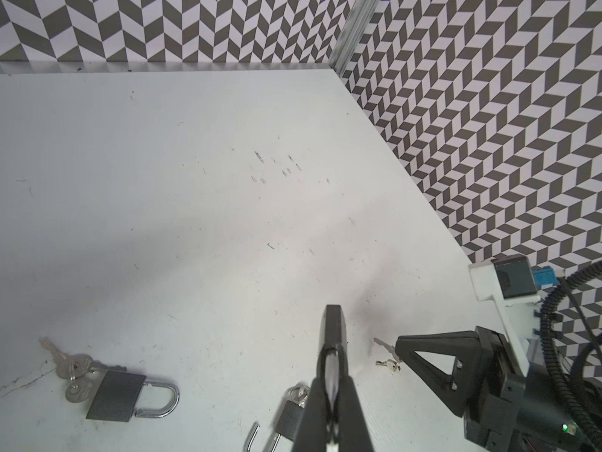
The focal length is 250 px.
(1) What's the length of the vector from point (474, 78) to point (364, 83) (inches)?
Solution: 9.3 inches
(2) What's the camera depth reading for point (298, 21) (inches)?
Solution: 19.9 inches
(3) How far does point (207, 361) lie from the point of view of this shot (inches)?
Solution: 9.8 inches
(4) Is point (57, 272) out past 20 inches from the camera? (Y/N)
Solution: N
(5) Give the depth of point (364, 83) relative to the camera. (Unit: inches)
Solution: 24.4 inches
